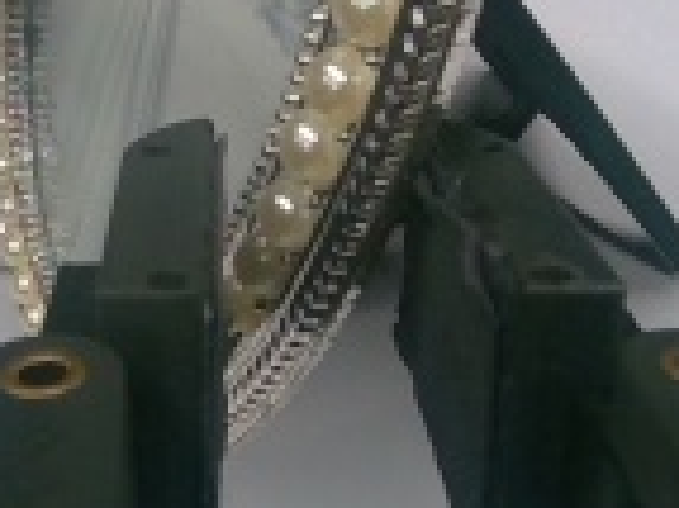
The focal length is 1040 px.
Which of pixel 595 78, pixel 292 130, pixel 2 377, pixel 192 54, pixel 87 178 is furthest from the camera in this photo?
pixel 595 78

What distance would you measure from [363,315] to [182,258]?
0.121 meters

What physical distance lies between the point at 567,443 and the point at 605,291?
12mm

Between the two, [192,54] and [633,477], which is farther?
[192,54]

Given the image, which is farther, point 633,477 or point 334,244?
point 334,244

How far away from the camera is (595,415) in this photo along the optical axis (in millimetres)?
79

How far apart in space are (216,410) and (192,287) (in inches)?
0.47

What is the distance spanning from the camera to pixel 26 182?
0.177 metres

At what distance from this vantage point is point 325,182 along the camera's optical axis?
0.089m

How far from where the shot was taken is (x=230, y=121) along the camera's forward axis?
0.126 metres

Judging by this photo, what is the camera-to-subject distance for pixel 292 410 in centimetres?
18.5

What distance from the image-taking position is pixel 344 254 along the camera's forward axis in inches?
3.62

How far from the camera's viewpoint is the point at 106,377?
0.226 ft

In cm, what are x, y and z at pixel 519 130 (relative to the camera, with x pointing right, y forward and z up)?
(3.7, 22.0, 2.6)

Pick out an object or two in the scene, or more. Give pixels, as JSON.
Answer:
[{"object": "black stand leg", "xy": [576, 130]}]

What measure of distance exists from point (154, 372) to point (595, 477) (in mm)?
33

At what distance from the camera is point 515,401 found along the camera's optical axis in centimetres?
7.8

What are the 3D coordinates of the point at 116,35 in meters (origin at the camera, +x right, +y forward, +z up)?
(-0.036, 0.159, 0.035)
